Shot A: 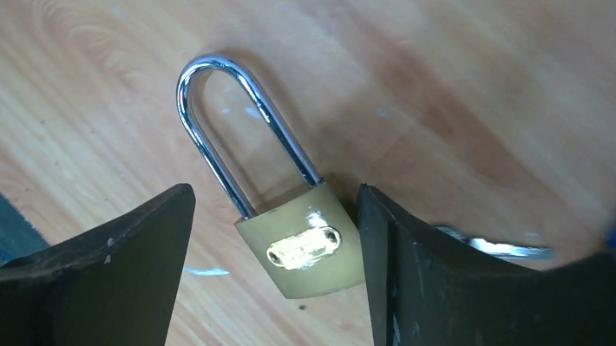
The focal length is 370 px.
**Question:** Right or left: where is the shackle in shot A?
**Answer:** left

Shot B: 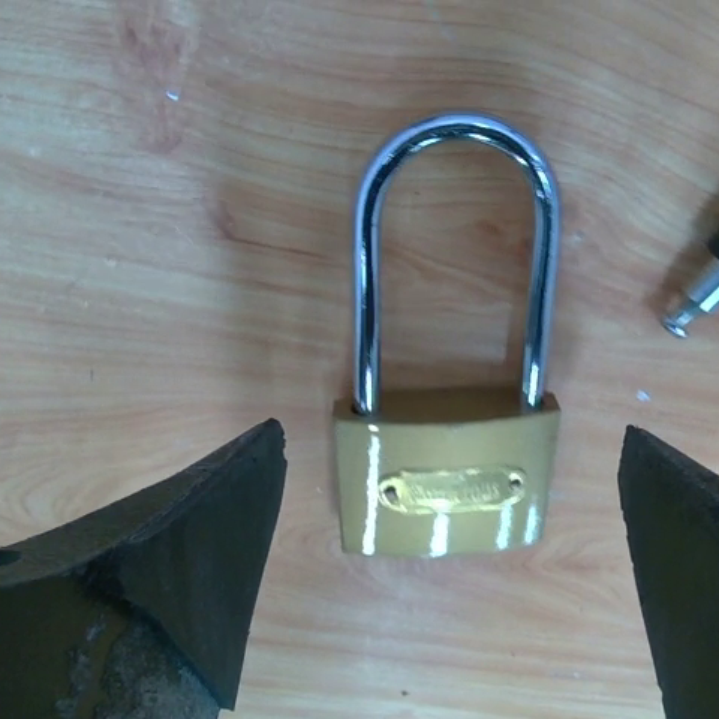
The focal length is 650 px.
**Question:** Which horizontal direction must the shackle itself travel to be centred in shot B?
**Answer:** left

